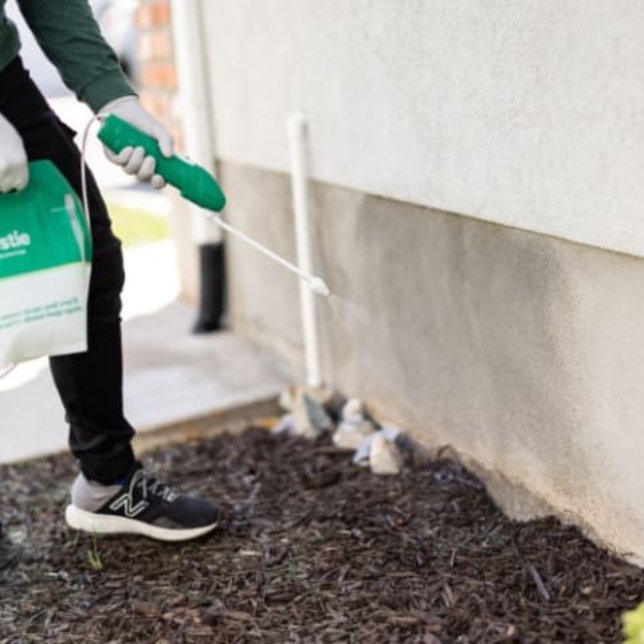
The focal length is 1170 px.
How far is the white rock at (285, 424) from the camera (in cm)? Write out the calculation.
Endpoints: (271, 428), (295, 429)
True span ≈ 7.6 cm
Span in the image = √((295 − 271)² + (429 − 428)²) = 24 px
Depth = focal length × true span / span in the image = 1170 × 7.6 / 24 = 370.5 cm
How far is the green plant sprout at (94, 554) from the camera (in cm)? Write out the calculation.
Endpoints: (92, 538), (100, 570)
True span ≈ 7.8 cm
Span in the image = √((100 − 92)² + (570 − 538)²) = 33 px
Depth = focal length × true span / span in the image = 1170 × 7.8 / 33 = 276.5 cm
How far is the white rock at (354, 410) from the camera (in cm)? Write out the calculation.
Endpoints: (341, 411), (364, 411)
True span ≈ 6.9 cm
Span in the image = 364 − 341 = 23 px
Depth = focal length × true span / span in the image = 1170 × 6.9 / 23 = 351.0 cm
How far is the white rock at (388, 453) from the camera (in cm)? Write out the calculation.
Endpoints: (383, 432), (383, 475)
True span ≈ 11.5 cm
Span in the image = 475 − 432 = 43 px
Depth = focal length × true span / span in the image = 1170 × 11.5 / 43 = 312.9 cm
